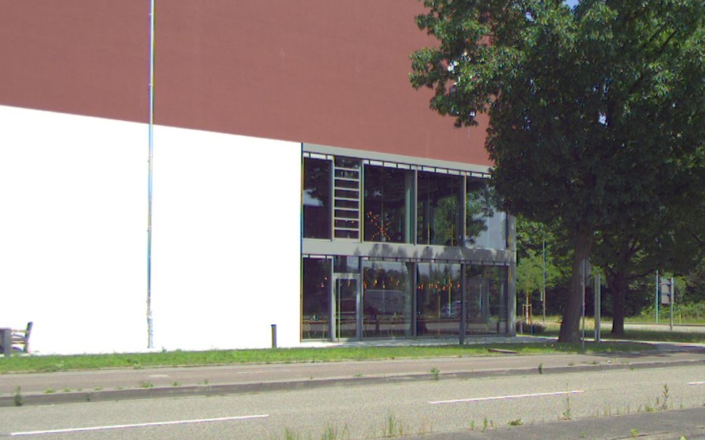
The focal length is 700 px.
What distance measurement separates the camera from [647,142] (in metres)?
22.6

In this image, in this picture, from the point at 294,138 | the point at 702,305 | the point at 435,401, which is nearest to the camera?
the point at 435,401

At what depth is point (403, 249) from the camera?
28.3 m

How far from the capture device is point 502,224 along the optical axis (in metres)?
31.1

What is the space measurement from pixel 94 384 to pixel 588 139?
51.2 feet

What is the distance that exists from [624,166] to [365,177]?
14948mm

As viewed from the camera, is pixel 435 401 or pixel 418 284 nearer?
pixel 435 401

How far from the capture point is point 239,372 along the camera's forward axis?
46.7 feet

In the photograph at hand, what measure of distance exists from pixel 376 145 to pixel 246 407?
1937 centimetres

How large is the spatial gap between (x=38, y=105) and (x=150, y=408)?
627 inches

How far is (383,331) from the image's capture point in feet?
91.7

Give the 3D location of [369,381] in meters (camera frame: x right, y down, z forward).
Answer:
(0.34, 3.12, 13.84)

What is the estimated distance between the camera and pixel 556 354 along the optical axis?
18.2 metres

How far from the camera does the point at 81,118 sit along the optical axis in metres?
23.7

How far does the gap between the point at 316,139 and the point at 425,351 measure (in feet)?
36.1

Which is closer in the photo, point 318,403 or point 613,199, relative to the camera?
point 318,403

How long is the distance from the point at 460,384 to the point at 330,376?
2.83 m

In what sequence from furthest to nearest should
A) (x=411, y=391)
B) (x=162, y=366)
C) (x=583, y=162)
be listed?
(x=583, y=162) → (x=162, y=366) → (x=411, y=391)

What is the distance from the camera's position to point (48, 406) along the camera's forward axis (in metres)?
10.7

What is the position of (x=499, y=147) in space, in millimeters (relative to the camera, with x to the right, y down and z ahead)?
(5021, -2389, 23843)

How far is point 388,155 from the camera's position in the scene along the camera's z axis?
28351mm

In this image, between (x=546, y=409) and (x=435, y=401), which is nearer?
(x=546, y=409)

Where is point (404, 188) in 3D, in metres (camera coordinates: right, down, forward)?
(2.53, -1.45, 33.87)
